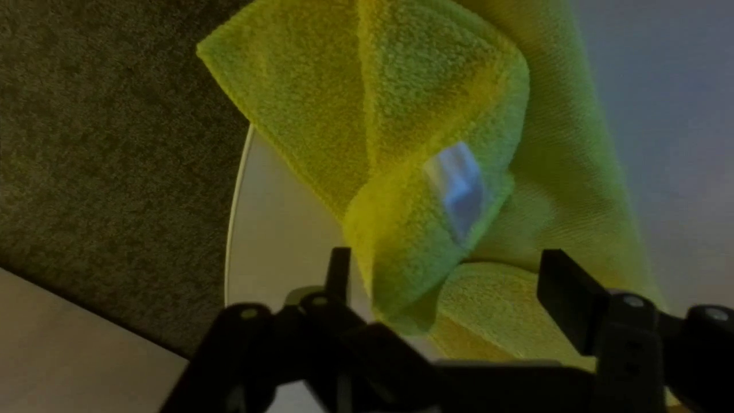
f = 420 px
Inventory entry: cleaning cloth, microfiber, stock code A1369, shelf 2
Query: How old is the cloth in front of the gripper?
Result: The photo can't show how old the cloth is.
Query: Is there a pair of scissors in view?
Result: No, there are no scissors in view.
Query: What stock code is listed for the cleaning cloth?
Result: A1369
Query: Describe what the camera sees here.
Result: A crumpled yellow-green towel with a small pale tag lies on a light surface with a curved edge. Dark speckled flooring shows at the left, and the black fingers of a gripper reach in from the bottom.
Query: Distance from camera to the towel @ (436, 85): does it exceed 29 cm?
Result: no
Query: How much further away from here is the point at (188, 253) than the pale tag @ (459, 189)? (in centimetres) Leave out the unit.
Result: 131
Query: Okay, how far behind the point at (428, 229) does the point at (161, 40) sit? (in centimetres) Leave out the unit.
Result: 84
